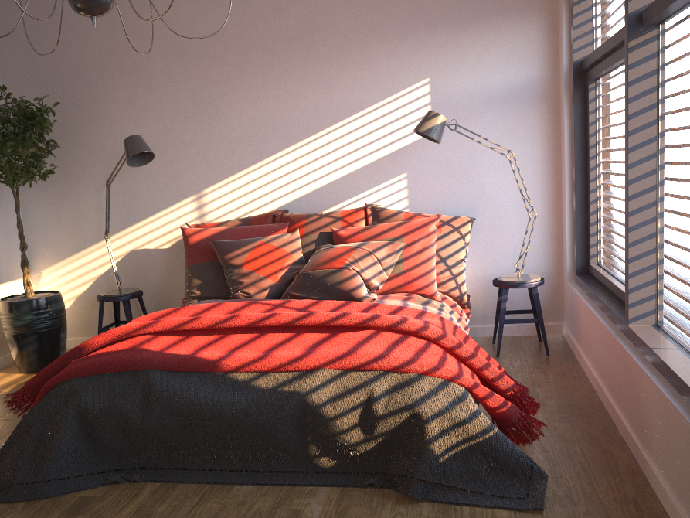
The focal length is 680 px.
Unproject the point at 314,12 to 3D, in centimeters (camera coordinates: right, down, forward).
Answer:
(-21, -173, 490)

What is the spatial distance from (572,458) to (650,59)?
1.75 metres

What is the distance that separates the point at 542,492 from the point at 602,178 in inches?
92.9

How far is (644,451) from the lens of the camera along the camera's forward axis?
2734mm

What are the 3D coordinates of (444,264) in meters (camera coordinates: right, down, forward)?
(0.66, 0.04, 4.50)

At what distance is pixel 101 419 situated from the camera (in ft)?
9.70

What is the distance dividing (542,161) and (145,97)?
295cm

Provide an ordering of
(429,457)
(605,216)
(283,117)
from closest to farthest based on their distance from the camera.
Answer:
(429,457) → (605,216) → (283,117)

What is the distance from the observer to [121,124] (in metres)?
5.25

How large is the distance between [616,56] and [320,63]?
212 centimetres

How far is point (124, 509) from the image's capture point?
2.73 m

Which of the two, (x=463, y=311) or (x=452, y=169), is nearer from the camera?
(x=463, y=311)

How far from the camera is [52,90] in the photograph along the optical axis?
5305 millimetres

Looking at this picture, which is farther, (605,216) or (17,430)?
(605,216)

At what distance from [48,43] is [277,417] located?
3.86m

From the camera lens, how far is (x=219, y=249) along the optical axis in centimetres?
446

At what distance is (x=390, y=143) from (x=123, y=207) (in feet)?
7.00

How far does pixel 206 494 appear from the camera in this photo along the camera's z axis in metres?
2.80

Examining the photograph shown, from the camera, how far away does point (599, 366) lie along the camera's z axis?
3641 mm

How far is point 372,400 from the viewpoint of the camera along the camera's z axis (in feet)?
9.20

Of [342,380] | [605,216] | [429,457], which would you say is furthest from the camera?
[605,216]

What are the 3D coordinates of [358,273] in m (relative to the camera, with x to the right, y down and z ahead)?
(0.08, 0.09, 4.05)
